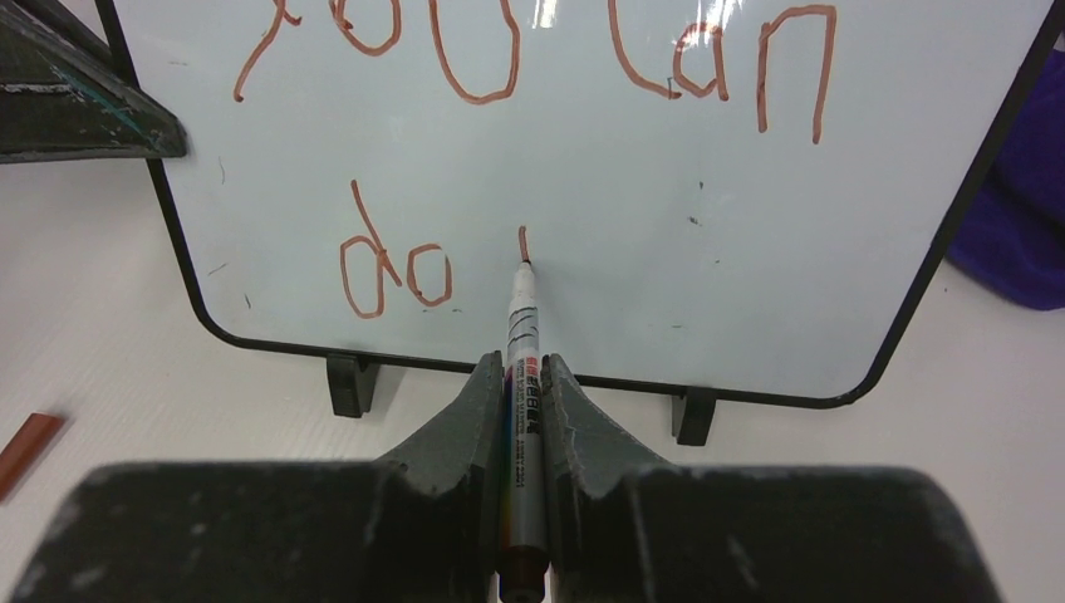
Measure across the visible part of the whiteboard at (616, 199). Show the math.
Actual size ≈ 29.7 cm
Edges: (163, 199), (953, 199)
Size in pixels = 953 - 163 = 790 px
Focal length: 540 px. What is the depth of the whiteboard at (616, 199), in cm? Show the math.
Distance = focal length × actual size / size in pixels = 540 × 29.7 / 790 = 20.3 cm
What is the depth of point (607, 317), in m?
0.229
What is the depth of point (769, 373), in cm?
23.4
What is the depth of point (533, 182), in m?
0.201
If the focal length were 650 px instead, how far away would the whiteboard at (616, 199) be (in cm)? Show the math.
Distance = focal length × actual size / size in pixels = 650 × 29.7 / 790 = 24.4 cm
